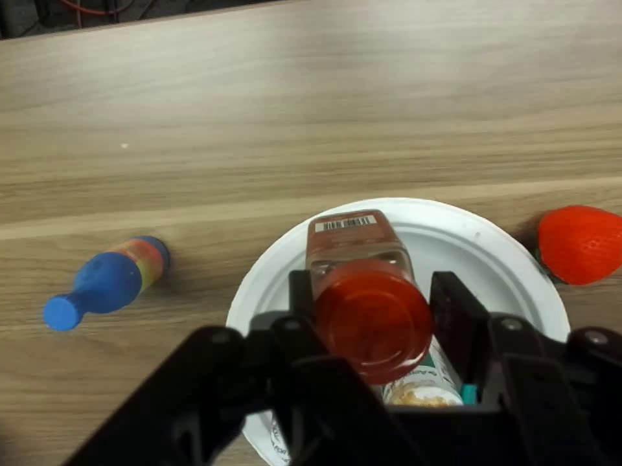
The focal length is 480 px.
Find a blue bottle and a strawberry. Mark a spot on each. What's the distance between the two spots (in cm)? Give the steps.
Blue bottle: pixel (122, 270), depth ~ 25.9 cm
Strawberry: pixel (586, 235), depth ~ 25.5 cm
Gap across the image ~ 25.1 cm
Depth gap = 25.9 - 25.5 = 0.4 cm
Straight-line distance = sqrt(gap across the image**2 + depth gap**2) = sqrt(25.1**2 + 0.4**2) = 25.1 cm
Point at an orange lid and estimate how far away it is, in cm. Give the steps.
Pixel: (372, 308)
Edges: (333, 270), (413, 368)
Apparent span = sqrt((413 - 333)**2 + (368 - 270)**2) = 127 px
Real span ~ 4.4 cm
Distance = focal length * real span / apparent span = 480 * 4.4 / 127 = 16.6 cm
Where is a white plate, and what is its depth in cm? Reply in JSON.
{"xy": [453, 240], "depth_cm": 28.9}
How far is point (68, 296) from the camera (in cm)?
22.1
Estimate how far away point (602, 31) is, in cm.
27.1
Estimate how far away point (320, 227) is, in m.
0.238
